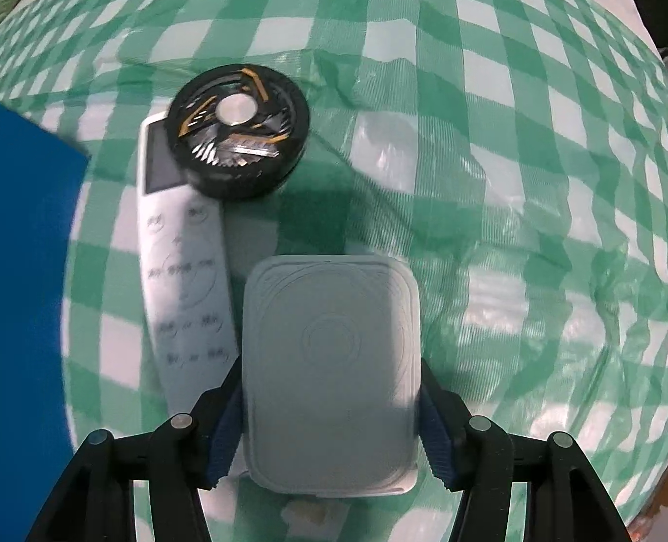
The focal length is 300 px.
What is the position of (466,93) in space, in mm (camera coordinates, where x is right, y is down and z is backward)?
(66, -90, -123)

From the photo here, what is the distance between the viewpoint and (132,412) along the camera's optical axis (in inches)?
4.75

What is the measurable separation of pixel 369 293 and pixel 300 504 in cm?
11.4

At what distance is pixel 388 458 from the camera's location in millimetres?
85

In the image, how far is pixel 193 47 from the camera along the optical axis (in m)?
0.12

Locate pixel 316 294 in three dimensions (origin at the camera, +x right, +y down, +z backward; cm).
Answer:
(-0.6, 0.8, -9.8)

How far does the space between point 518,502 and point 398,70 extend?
24.7 centimetres

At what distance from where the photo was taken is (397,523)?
0.376 feet

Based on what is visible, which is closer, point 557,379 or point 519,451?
point 519,451

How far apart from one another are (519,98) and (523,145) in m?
0.03

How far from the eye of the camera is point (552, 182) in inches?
4.76

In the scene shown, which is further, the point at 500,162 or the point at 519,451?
the point at 500,162

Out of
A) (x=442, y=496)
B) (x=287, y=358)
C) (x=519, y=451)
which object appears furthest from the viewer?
(x=442, y=496)

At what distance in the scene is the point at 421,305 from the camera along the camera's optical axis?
11.9 cm

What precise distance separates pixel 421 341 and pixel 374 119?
0.10 m

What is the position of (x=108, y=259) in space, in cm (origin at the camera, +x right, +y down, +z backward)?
(-11.6, -0.8, -12.5)

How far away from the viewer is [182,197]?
0.12 m

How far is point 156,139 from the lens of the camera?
0.388ft

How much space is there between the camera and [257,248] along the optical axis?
12.6cm

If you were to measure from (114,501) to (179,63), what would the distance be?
19.1 centimetres

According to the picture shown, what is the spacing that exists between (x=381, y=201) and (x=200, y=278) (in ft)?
0.27

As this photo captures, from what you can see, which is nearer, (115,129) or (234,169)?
(234,169)

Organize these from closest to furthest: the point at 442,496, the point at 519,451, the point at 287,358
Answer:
1. the point at 519,451
2. the point at 287,358
3. the point at 442,496
